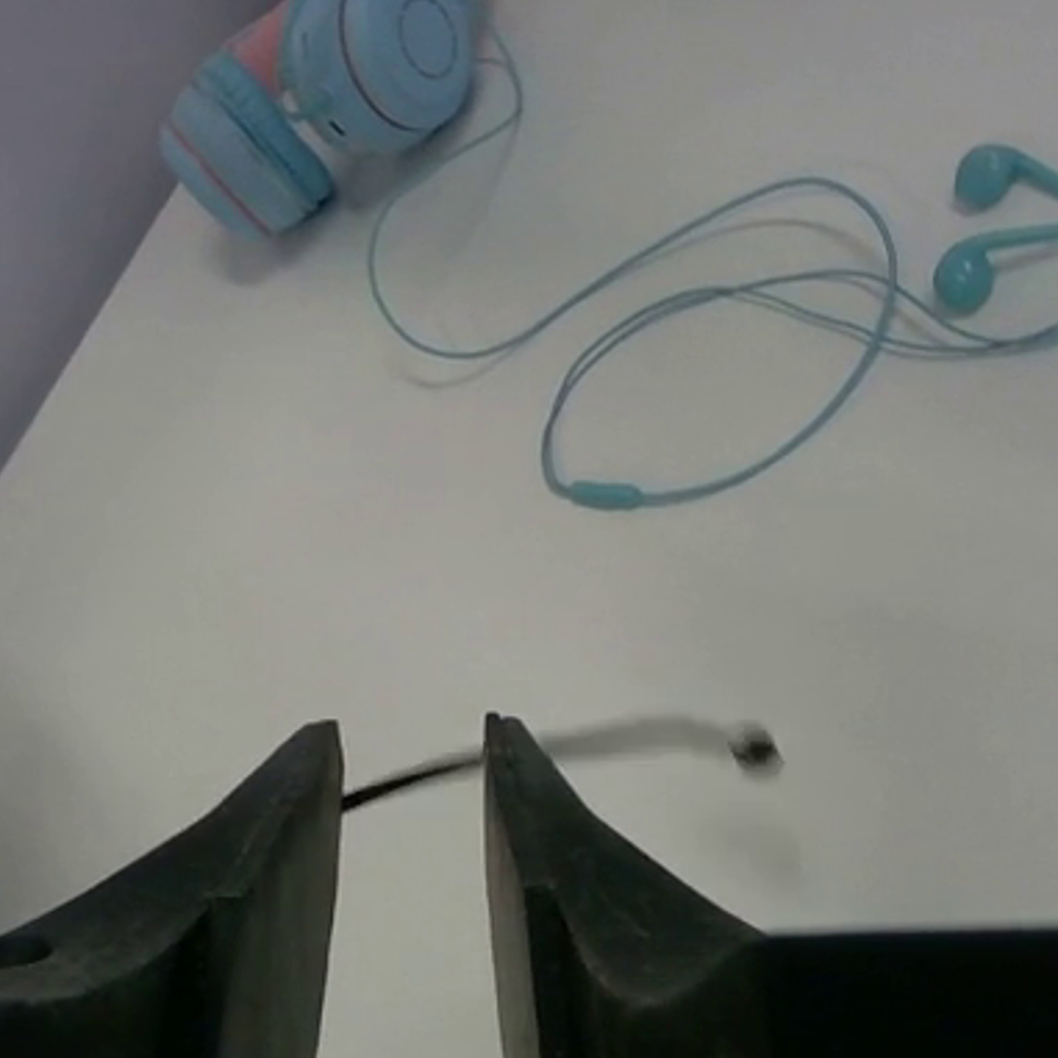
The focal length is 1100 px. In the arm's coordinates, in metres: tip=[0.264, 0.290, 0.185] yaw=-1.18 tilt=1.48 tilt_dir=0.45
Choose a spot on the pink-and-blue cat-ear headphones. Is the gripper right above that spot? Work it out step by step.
Pink-and-blue cat-ear headphones: at (367, 48)
Where the gripper would land: (826, 992)
Offset right in the picture ≈ -0.084 m
Offset up in the picture ≈ 0.368 m
Picture right, in the arm's axes = (cos(yaw), sin(yaw)) = (cos(-1.18), sin(-1.18)) = (0.381, -0.925)
Picture up, in the arm's axes = (-sin(yaw), cos(yaw)) = (0.925, 0.381)
Move = offset right × picture right + offset up × picture up = -0.084 × (0.381, -0.925) + 0.368 × (0.925, 0.381) = (0.308, 0.218) m
Goal = tip + move = (0.264, 0.290) + (0.308, 0.218) = (0.572, 0.508) m
Length of the move = √(0.308² + 0.218²) = 0.377 m
Lined up (within 0.02 m)? 0.377 ≥ 0.02, so no
